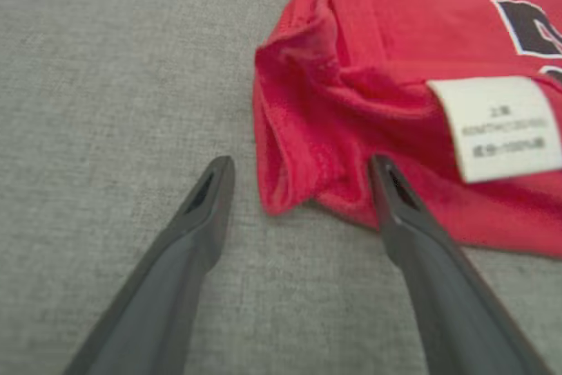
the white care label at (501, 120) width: 26 mm.
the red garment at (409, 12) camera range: 154 mm.
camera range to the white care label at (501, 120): 81 mm.
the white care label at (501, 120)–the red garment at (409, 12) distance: 91 mm.
